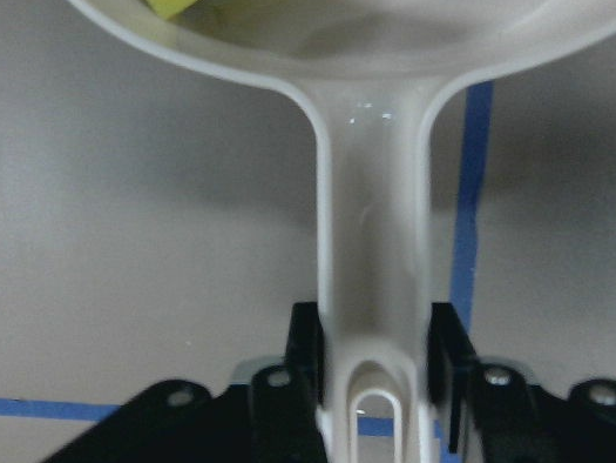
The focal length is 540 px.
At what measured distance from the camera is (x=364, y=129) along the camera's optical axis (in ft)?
0.500

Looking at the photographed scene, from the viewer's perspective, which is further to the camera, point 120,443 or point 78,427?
point 78,427

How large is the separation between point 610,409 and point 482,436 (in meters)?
0.028

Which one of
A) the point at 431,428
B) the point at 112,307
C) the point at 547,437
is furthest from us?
the point at 112,307

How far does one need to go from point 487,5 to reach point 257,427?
15.8cm

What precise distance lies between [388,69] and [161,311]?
144 mm

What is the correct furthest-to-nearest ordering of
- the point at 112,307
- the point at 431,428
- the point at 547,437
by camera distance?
1. the point at 112,307
2. the point at 431,428
3. the point at 547,437

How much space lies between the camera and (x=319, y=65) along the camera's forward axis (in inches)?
7.15

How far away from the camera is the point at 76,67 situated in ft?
0.730

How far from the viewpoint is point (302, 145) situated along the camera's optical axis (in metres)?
0.220

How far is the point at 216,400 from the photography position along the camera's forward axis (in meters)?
0.105

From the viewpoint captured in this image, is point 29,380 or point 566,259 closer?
point 566,259

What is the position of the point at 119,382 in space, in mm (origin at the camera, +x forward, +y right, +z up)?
(250, -85, -68)

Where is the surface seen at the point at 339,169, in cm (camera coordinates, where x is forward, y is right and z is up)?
(15.2, 0.9, 1.7)

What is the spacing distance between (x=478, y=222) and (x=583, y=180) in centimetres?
4.4

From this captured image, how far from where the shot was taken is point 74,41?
0.220 m

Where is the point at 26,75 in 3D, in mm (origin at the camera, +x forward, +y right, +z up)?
(226, -115, 64)

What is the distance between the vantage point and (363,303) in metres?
0.151

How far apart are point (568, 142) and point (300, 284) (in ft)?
0.403

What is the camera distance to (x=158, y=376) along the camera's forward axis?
0.816ft

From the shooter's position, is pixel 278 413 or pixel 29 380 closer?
pixel 278 413

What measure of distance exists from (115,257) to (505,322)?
0.555 ft

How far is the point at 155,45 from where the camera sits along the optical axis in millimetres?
155
